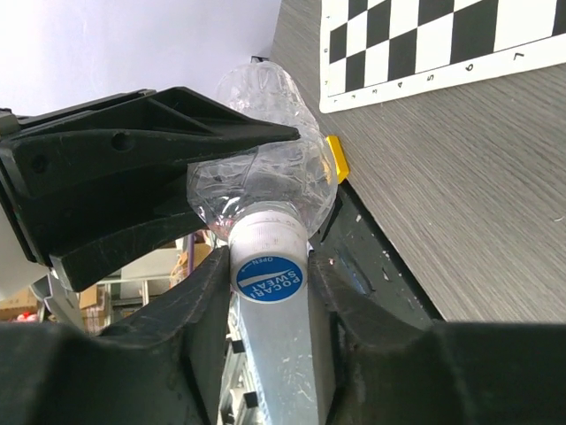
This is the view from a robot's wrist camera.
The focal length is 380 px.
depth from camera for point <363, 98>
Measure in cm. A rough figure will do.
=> It's about 39 cm away.
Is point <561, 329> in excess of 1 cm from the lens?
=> yes
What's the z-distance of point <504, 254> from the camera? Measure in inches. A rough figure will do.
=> 10 in or so.
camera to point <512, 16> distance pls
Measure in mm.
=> Approximately 236 mm.
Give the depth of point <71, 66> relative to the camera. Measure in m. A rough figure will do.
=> Maybe 0.61 m.
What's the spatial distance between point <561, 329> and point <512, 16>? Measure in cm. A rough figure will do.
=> 27 cm
